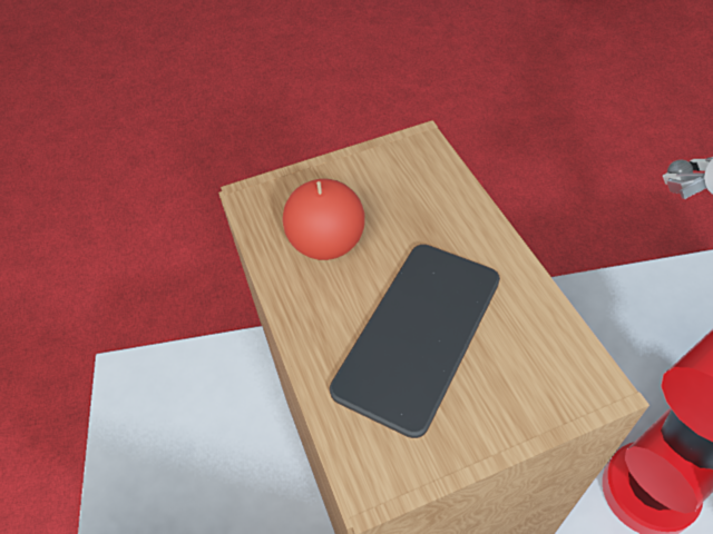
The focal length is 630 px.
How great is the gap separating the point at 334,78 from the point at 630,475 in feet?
6.592

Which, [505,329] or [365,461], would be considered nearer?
[365,461]

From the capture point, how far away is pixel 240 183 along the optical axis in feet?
1.833

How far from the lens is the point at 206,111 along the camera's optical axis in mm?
2372

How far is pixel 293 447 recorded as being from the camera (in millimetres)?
847

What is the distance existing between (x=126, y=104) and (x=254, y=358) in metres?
1.835

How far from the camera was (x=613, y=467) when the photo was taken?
0.773m

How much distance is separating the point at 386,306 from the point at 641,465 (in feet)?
1.334

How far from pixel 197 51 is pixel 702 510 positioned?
2456 mm

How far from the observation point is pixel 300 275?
0.493m

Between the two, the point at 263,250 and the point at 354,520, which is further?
the point at 263,250

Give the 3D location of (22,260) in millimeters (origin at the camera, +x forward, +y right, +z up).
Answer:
(1968, -1047, 19)

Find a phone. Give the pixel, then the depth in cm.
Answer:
[416, 340], 44.2 cm

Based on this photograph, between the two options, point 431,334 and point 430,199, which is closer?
point 431,334

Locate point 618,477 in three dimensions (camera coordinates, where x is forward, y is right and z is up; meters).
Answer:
(0.765, 0.320, -0.258)

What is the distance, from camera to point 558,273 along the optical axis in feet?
6.005

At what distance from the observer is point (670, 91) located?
2.301 metres

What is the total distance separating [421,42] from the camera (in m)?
2.572
